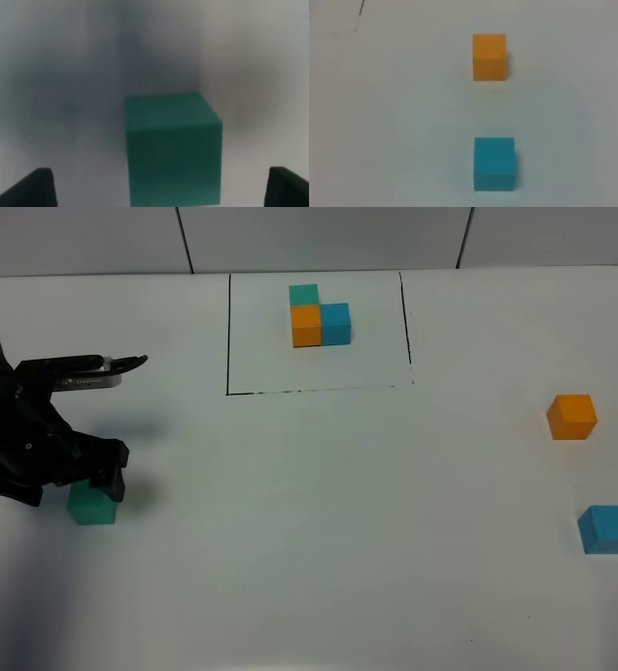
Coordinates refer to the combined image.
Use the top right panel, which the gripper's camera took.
So how far away from us is the orange cube at [490, 55] in this picture?
17.1 inches
Quick one: is the blue cube at [495, 163] under 3.8 inches wide?
yes
